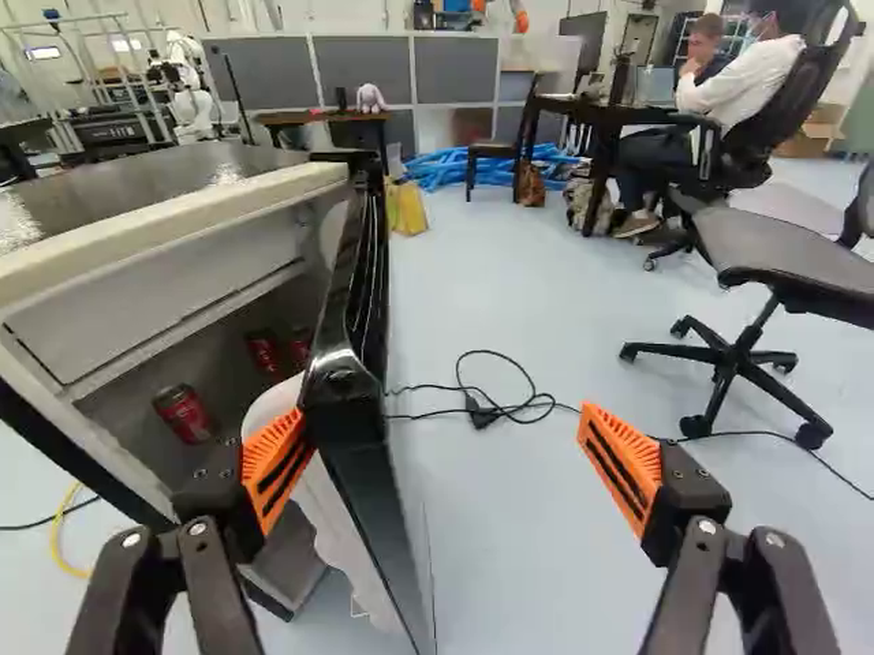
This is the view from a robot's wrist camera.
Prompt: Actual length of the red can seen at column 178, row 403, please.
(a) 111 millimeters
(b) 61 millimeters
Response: (a) 111 millimeters

